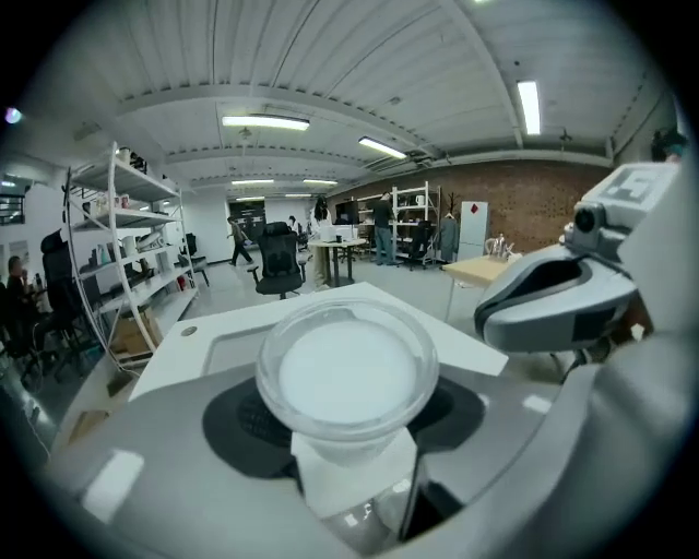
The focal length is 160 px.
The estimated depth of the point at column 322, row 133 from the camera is 190 centimeters.
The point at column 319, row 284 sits 213 centimeters from the camera.
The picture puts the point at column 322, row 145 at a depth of 230 centimeters.
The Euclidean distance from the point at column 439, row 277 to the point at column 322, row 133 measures 271 centimeters.
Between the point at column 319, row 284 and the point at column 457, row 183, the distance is 286 centimeters.
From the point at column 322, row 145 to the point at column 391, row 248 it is 216 centimeters.
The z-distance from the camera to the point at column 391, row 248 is 291 centimeters.
